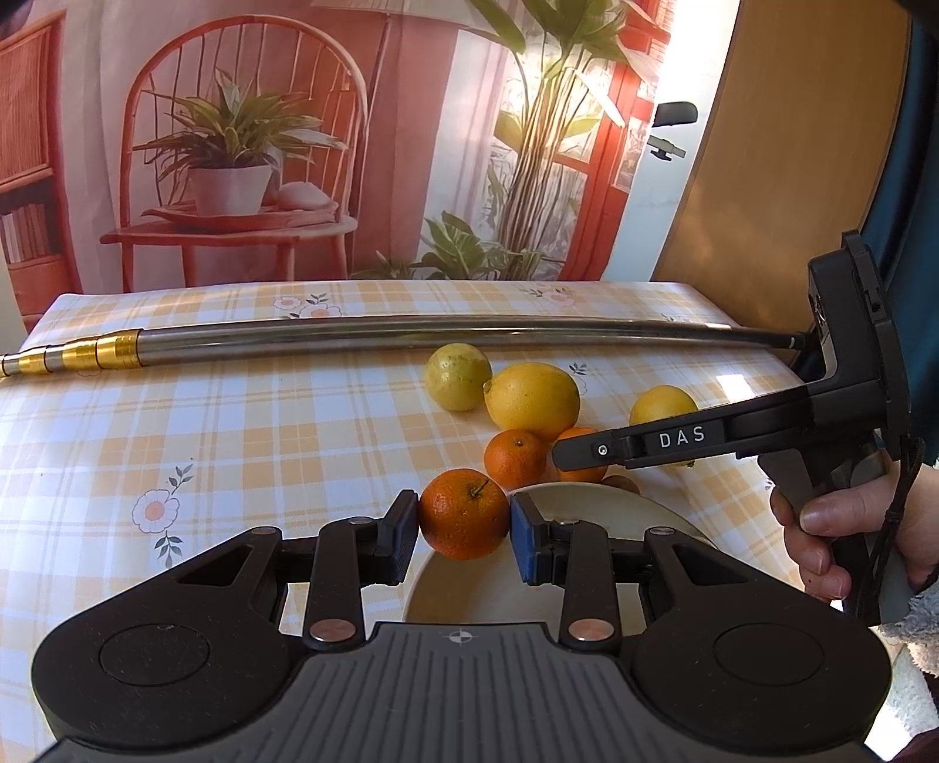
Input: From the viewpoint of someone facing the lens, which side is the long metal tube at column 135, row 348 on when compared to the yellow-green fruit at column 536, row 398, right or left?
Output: Right
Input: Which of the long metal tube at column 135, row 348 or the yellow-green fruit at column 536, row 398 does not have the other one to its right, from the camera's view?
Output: The yellow-green fruit
